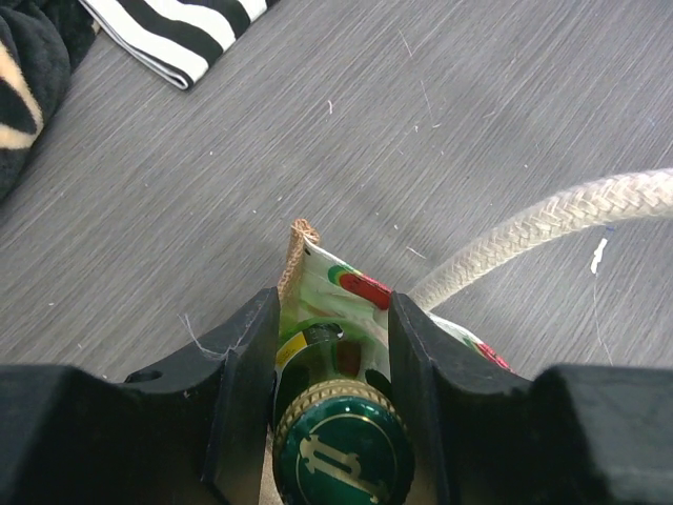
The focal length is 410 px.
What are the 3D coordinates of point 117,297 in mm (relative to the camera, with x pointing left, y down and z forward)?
(153, 30, 286)

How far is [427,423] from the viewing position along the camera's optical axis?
83 mm

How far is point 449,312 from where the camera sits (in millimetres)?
306

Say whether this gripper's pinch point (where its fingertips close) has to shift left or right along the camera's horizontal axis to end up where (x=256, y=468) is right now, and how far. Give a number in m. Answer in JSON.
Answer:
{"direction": "left", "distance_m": 0.020}

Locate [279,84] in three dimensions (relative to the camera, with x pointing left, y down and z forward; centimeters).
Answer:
(4.7, -13.8, 33.3)

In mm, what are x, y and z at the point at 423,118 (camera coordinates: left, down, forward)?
(-72, -113, 339)

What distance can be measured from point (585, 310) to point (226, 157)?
0.989 ft

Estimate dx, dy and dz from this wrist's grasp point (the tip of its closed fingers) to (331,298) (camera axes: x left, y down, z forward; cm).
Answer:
(0.0, 0.1, 2.4)

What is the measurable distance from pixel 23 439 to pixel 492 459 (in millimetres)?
54

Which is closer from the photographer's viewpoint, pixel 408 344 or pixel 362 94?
pixel 408 344

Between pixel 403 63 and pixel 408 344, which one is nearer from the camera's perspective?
pixel 408 344

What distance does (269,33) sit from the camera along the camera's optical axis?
0.34 metres

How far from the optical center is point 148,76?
324 millimetres

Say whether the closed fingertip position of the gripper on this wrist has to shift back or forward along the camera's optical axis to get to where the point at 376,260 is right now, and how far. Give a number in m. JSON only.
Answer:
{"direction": "forward", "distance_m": 0.160}

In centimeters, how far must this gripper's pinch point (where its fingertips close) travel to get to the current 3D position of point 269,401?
4.0

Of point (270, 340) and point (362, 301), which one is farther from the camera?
point (362, 301)

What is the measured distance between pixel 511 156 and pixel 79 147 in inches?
13.38

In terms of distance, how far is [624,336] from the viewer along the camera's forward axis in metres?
0.32

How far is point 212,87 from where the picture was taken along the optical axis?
327mm

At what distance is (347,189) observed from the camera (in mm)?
319

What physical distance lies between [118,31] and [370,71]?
0.657 feet

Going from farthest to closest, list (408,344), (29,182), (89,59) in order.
(89,59), (29,182), (408,344)

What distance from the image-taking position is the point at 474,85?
0.35m

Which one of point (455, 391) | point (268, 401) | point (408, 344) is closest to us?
point (455, 391)

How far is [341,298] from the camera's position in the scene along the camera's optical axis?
0.17 meters

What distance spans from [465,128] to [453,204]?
0.07m
